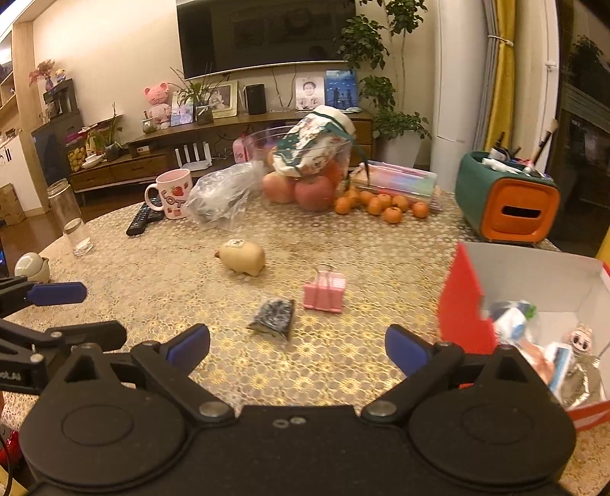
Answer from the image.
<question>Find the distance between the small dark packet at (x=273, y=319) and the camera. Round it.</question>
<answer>~13 inches</answer>
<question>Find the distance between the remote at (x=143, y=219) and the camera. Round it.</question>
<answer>~23 inches</answer>
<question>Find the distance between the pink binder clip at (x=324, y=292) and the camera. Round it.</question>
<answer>~14 inches</answer>
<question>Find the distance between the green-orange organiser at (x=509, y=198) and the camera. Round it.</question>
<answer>~15 inches</answer>
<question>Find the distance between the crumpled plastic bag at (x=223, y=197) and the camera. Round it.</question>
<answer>~21 inches</answer>
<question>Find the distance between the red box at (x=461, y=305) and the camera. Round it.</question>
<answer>~10 inches</answer>
